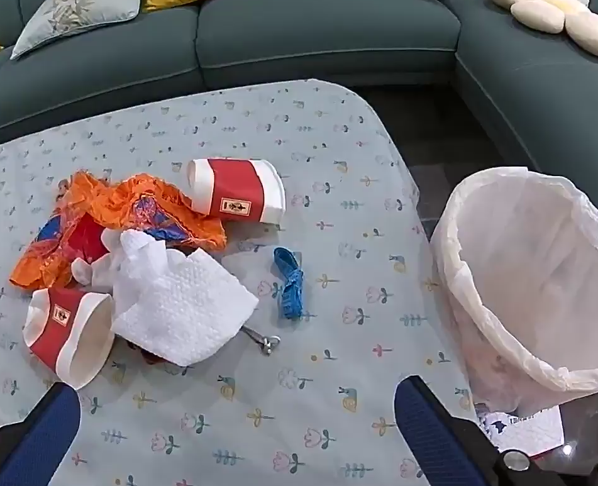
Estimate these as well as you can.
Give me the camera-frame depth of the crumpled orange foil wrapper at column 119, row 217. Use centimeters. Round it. It's about 31 centimeters away.
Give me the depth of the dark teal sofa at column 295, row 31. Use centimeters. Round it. It's about 85 centimeters away.
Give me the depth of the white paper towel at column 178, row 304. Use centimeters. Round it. It's about 26 centimeters away.
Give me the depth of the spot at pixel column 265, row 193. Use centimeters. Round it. It's about 36 centimeters away.
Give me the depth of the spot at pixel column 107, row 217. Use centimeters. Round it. It's about 30 centimeters away.
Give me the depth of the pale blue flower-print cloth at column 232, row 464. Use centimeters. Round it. It's about 25 centimeters away.
